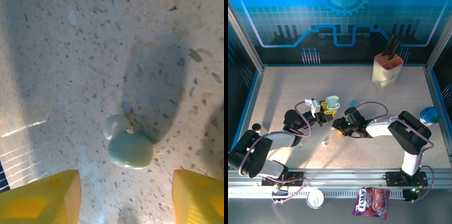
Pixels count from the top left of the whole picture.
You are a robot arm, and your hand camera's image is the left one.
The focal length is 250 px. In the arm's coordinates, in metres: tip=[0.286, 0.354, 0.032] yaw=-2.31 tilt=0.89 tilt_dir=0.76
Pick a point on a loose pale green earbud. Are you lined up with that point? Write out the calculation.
Loose pale green earbud: at (129, 148)
Spot straight below the gripper: (147, 170)
Gap right in the image ≈ -0.007 m
Gap up in the image ≈ 0.009 m
Image right, in the arm's axes = (cos(yaw), sin(yaw)) = (cos(-2.31), sin(-2.31)) = (-0.674, -0.739)
Image up, in the arm's axes = (-sin(yaw), cos(yaw)) = (0.739, -0.674)
Move = gap right × image right + gap up × image up = -0.007 × (-0.674, -0.739) + 0.009 × (0.739, -0.674) = (0.011, -0.001) m
Target = tip + move = (0.286, 0.354) + (0.011, -0.001) = (0.297, 0.353) m
Length of the move = √(0.011² + (-0.001)²) = 0.011 m
Lined up (within 0.02 m)? 0.011 < 0.02, so yes
